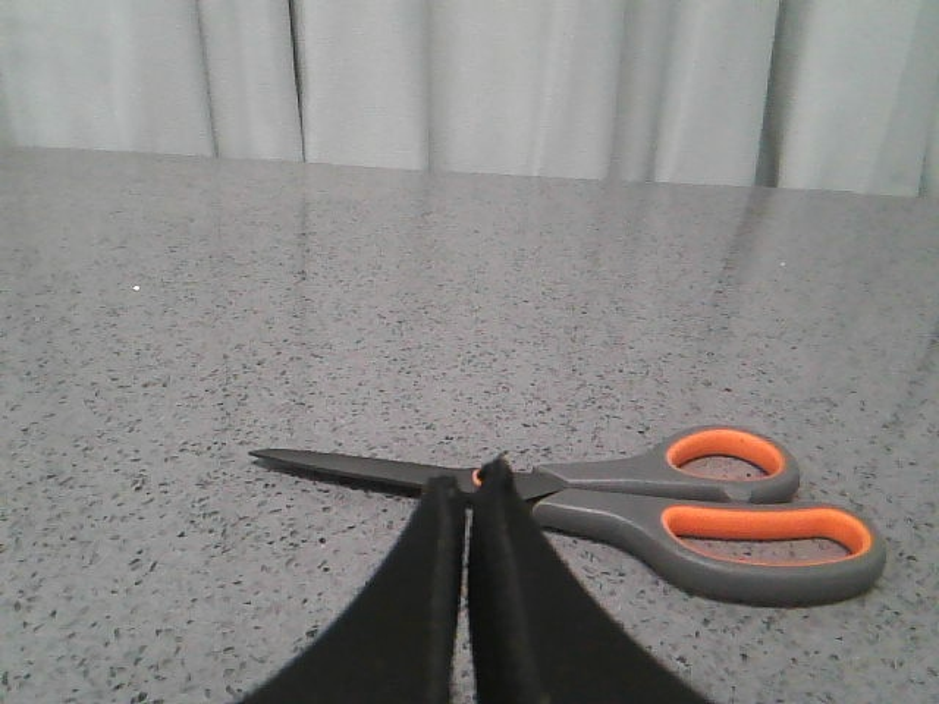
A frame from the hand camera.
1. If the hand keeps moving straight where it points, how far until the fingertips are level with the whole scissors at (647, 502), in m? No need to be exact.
0.10 meters
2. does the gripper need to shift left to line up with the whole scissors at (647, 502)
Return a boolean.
false
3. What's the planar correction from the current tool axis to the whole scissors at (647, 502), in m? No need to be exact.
right 0.06 meters and down 0.06 meters
